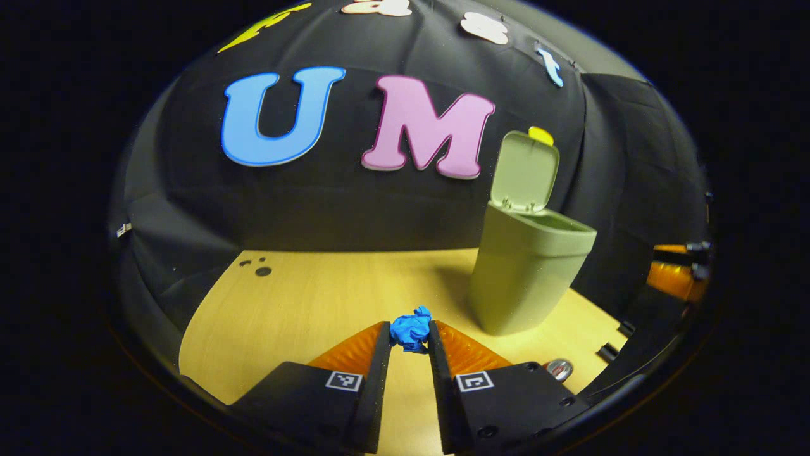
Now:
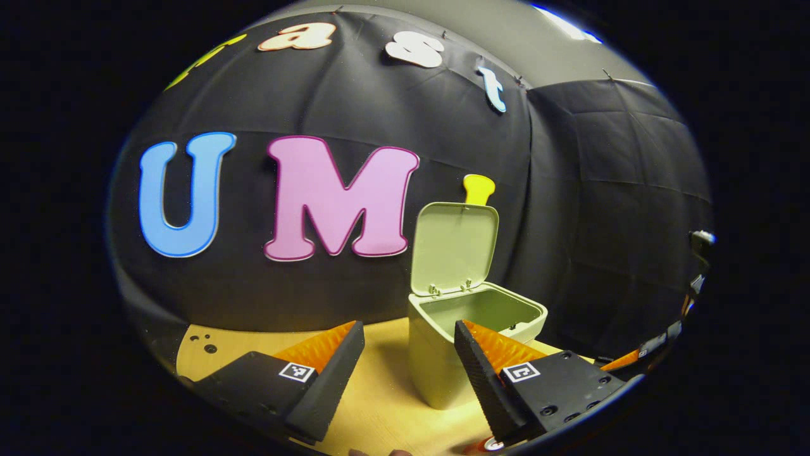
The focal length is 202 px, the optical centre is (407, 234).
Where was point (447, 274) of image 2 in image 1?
[517, 192]
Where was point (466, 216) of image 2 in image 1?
[535, 148]
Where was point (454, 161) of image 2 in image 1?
[521, 114]
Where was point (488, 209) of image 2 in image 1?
[553, 149]
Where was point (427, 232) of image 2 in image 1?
[507, 152]
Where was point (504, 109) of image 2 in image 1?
[561, 84]
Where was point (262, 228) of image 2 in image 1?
[360, 143]
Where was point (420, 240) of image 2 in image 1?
[501, 158]
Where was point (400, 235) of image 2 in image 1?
[475, 162]
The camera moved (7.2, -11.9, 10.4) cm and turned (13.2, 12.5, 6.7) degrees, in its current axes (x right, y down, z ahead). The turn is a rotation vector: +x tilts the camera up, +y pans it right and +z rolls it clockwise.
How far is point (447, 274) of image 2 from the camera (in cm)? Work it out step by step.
Match in image 1: (517, 192)
Lens distortion: too large to triangulate
Depth ≈ 38.4 cm
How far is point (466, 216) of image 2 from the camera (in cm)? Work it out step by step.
Match in image 1: (535, 148)
Lens distortion: too large to triangulate
Depth ≈ 37.5 cm
